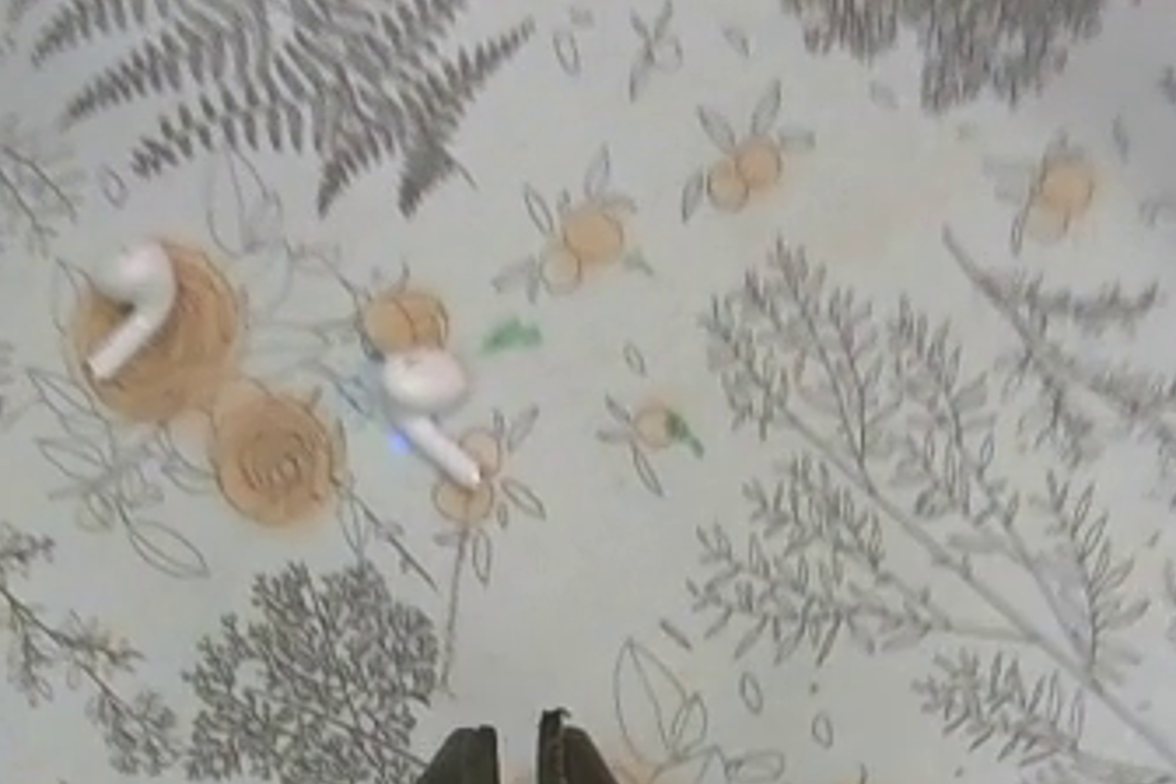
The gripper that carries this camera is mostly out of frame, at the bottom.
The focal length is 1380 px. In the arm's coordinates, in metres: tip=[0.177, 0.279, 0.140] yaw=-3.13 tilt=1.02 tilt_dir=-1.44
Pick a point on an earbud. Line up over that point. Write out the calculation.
Earbud: pixel (145, 285)
Going straight down, the gripper lands at: (654, 763)
Offset right in the image ≈ -0.107 m
Offset up in the image ≈ 0.101 m
Image right, in the arm's axes = (cos(yaw), sin(yaw)) = (cos(-3.13), sin(-3.13)) = (-1.000, -0.012)
Image up, in the arm's axes = (-sin(yaw), cos(yaw)) = (0.012, -1.000)
Move = offset right × image right + offset up × image up = -0.107 × (-1.000, -0.012) + 0.101 × (0.012, -1.000) = (0.108, -0.100) m
New position = tip + move = (0.177, 0.279) + (0.108, -0.100) = (0.285, 0.179) m
Distance to move = √(0.108² + (-0.100)²) = 0.147 m
Already lined up (within 0.02 m)? 0.147 ≥ 0.02, so no
